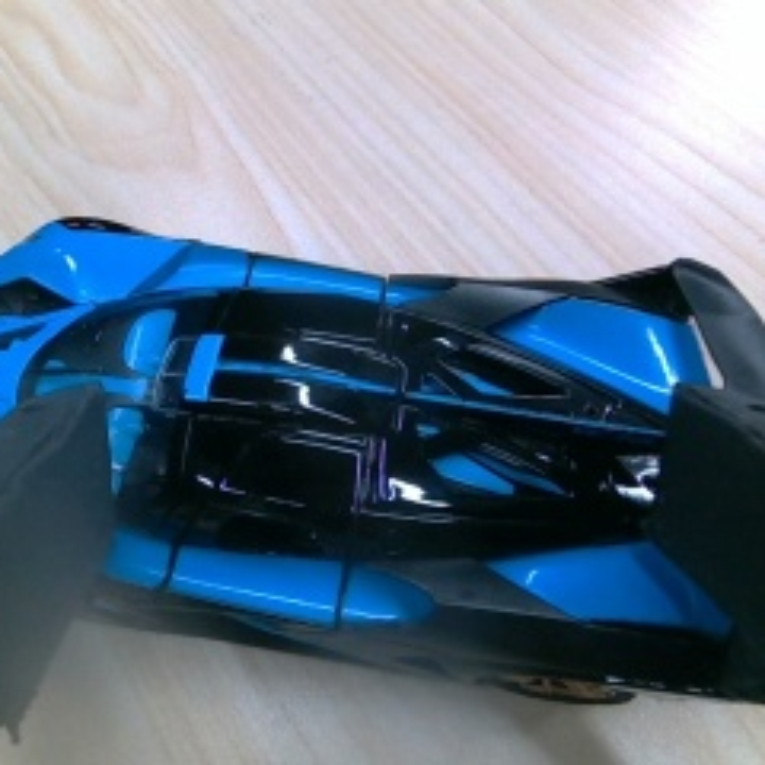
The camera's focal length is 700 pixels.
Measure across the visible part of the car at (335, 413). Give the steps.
Real span ≈ 6.3 cm
Endpoints: (318, 650), (346, 272)
Span in pixels = √((346 - 318)² + (650 - 272)²) = 379 px
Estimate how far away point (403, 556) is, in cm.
9.5
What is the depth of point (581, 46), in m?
0.204
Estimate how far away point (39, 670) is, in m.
0.072
